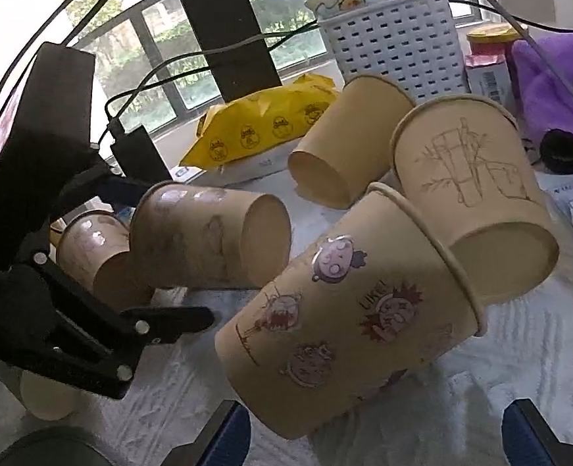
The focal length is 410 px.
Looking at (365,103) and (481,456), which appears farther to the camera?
(365,103)

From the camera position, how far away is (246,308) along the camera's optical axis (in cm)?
14.5

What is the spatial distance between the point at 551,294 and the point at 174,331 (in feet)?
0.606

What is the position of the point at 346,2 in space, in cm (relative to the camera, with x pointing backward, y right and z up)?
(-28.0, 3.6, 18.3)

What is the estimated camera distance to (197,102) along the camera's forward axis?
1.861 metres

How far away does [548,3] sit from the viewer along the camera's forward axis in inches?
57.54

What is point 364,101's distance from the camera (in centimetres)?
25.5

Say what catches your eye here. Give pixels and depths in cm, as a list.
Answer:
- white basket (396,36): 26.7 cm

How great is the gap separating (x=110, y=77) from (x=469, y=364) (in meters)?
2.017

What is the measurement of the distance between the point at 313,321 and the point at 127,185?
0.173m

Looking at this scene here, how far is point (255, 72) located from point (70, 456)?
398mm

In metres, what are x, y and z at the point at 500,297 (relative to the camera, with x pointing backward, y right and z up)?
(-0.153, 0.091, -0.026)

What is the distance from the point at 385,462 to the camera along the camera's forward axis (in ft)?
0.417

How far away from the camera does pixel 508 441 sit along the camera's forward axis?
0.295 ft

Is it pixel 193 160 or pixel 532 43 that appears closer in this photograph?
pixel 532 43

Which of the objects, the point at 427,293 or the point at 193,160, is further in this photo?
the point at 193,160

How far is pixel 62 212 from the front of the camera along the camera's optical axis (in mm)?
201

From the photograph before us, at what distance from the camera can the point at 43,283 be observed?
15.9 centimetres
